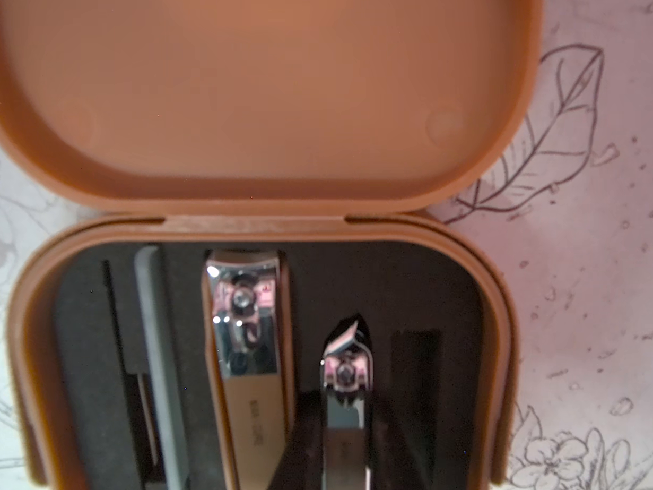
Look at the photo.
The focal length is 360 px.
**Calculate the distance from the big clipper located at (x=248, y=343) to the black liner located at (x=92, y=348).
1. 1.6 centimeters
2. 3.7 centimeters
3. 1.0 centimeters
4. 2.4 centimeters**
2. 3.7 centimeters

**How far into the scene is the big clipper located at (x=248, y=343), counting from the camera?
1. 13.0 centimeters
2. 8.2 centimeters**
2. 8.2 centimeters

**Tell me the distance between the grey file located at (x=160, y=376) and point (x=469, y=258).
1. 18.1 centimeters
2. 4.8 centimeters
3. 11.7 centimeters
4. 7.5 centimeters**
4. 7.5 centimeters

**distance camera the open case located at (x=496, y=348)
1. 12.7 centimeters
2. 8.4 centimeters
3. 19.4 centimeters**
2. 8.4 centimeters

